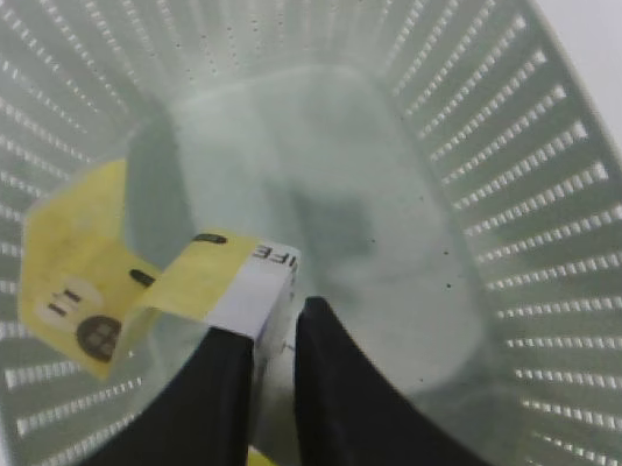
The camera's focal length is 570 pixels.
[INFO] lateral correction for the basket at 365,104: 0.043 meters right.
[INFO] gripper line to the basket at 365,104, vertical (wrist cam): 0.009 meters up.
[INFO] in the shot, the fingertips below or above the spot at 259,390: Above.
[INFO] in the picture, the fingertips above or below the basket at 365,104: Below.
